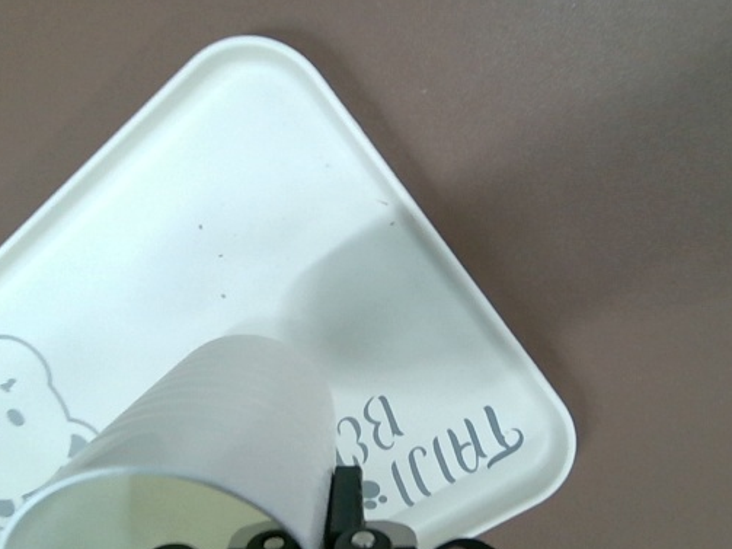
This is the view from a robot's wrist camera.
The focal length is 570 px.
Seen from the camera, the cup at (x=189, y=441) lies at a depth of 4.8 in.
Measured from the camera, the tray at (x=262, y=185) is 8.9 in away.
In camera coordinates, point (x=446, y=392) has a depth of 9.3 in.
